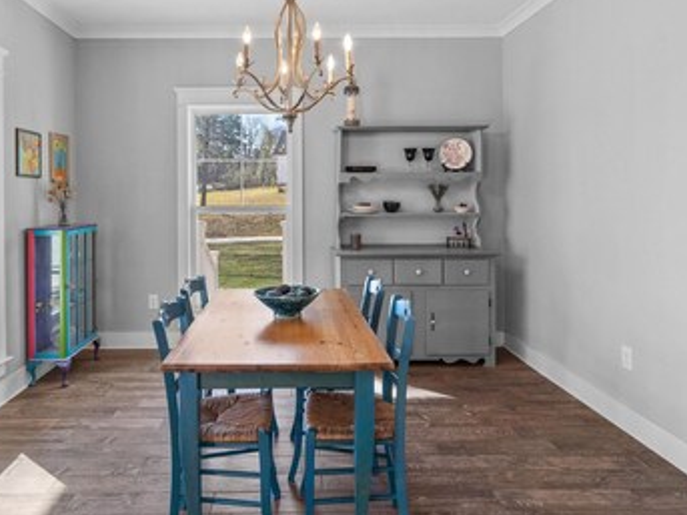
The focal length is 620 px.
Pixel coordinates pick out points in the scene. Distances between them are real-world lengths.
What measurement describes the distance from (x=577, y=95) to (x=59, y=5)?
365 cm

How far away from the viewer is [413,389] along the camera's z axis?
14.0 feet

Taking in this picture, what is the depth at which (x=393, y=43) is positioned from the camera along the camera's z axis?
504 cm

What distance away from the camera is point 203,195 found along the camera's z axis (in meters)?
5.11

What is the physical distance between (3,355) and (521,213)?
3.84m

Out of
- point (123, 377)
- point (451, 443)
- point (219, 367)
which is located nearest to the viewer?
point (219, 367)

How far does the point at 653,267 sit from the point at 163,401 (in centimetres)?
287

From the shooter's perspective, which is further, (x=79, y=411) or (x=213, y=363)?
(x=79, y=411)

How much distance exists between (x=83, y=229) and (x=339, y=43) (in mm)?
2594

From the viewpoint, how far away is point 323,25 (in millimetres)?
4867

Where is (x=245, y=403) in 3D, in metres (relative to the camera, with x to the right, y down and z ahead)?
(-0.42, 0.59, 2.60)

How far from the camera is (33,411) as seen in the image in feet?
12.1

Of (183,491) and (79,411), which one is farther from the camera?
(79,411)

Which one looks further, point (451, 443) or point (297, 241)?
point (297, 241)

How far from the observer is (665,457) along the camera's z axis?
3268 mm

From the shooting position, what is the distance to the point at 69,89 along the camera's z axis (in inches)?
186

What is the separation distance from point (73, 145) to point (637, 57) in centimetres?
409

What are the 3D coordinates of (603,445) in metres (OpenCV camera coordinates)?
(1.32, 0.95, 3.43)

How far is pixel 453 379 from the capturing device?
4.51 metres

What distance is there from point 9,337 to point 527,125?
3.97m

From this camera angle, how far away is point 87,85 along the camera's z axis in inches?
191

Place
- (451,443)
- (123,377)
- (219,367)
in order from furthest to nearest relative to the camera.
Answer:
(123,377) > (451,443) > (219,367)

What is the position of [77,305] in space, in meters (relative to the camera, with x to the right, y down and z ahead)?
(-1.97, 0.35, 4.43)
